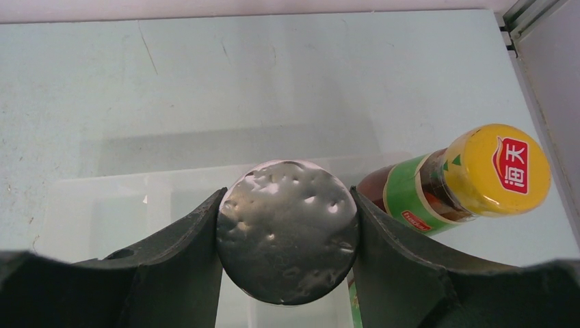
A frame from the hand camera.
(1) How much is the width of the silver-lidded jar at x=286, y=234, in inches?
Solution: It measures about 2.1 inches.
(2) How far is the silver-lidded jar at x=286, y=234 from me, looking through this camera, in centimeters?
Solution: I'd estimate 11.1 centimeters.
